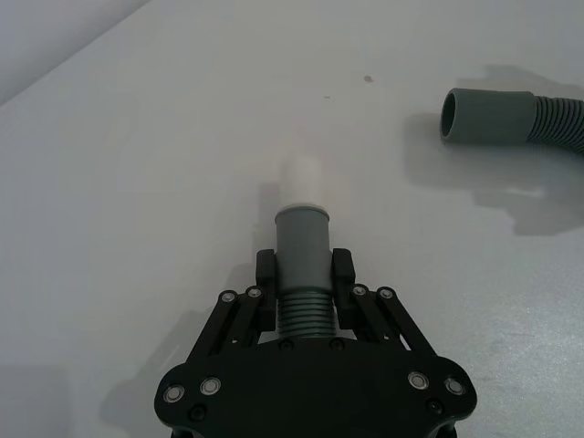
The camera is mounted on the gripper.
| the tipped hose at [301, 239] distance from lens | 0.169 m |
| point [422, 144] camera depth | 0.224 m |
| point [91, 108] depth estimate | 0.234 m |
